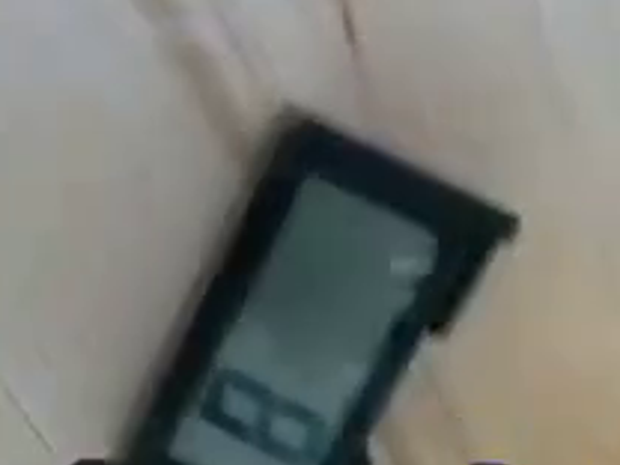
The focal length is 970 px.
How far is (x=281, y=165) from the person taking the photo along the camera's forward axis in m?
0.137

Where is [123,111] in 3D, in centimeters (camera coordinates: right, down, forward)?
(-2.7, -1.7, 14.0)

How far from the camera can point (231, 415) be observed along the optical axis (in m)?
0.139

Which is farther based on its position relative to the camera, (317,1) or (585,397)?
(585,397)

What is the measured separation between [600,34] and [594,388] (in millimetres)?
56

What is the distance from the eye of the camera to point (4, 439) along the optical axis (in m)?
0.145

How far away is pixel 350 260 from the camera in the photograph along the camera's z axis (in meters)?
0.138

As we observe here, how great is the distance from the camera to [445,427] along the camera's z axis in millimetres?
159

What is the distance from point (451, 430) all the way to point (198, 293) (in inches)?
1.89

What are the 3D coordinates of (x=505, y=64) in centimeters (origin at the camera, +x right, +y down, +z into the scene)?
(2.8, -2.4, 14.9)

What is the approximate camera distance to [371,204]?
13.7 centimetres

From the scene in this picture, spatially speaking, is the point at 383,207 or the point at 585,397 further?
the point at 585,397

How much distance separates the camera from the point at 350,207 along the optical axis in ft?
0.448

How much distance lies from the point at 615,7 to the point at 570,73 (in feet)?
0.036

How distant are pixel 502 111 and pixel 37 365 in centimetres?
8.0

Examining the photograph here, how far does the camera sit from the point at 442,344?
0.511ft

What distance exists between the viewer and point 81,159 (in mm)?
140

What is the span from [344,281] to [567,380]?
0.047m

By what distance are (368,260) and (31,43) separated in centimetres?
5.6

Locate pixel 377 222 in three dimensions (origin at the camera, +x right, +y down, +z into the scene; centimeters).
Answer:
(0.9, -0.1, 13.8)

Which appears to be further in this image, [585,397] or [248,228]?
[585,397]
